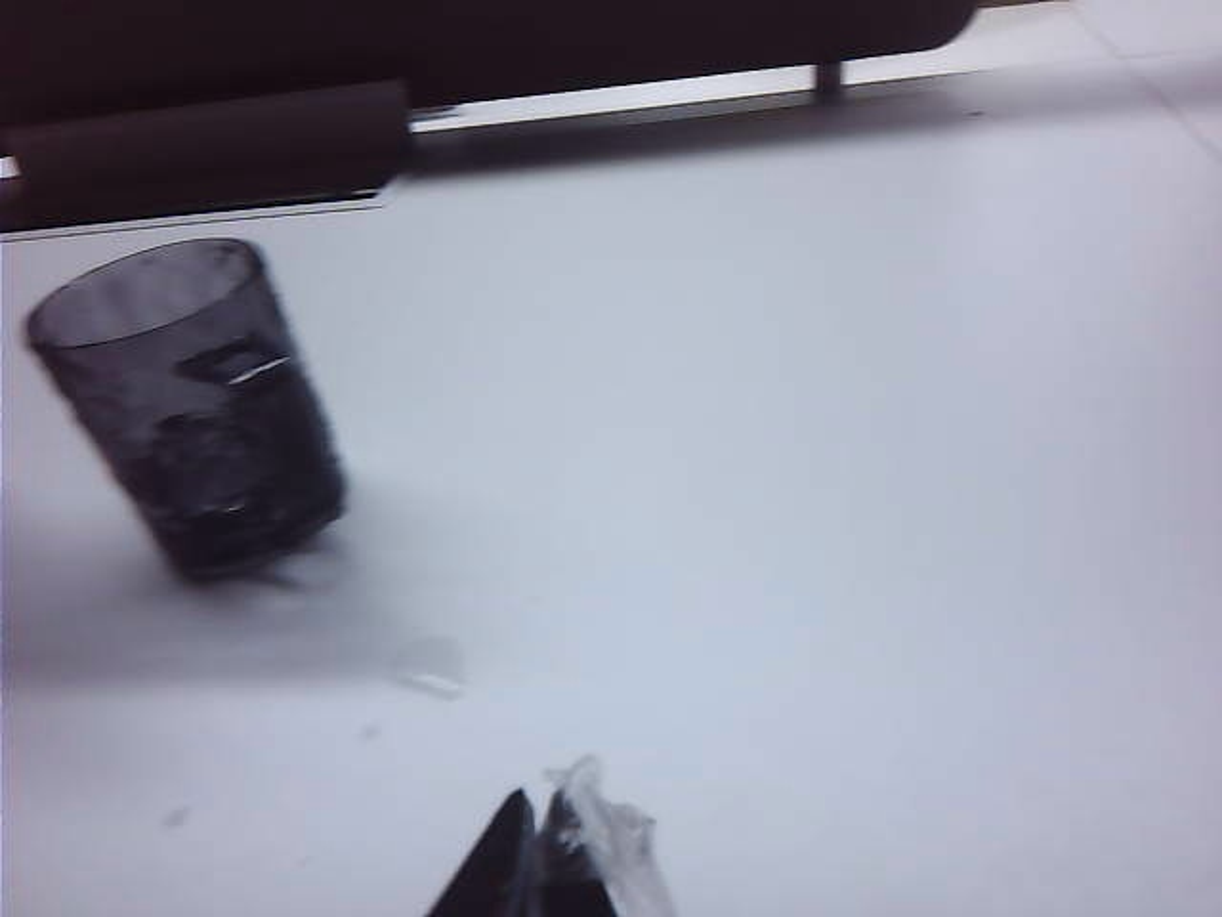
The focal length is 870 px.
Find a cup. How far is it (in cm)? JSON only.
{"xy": [191, 400], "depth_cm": 27.6}
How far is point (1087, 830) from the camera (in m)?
0.202
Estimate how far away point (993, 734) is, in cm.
22.4
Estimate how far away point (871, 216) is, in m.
0.476
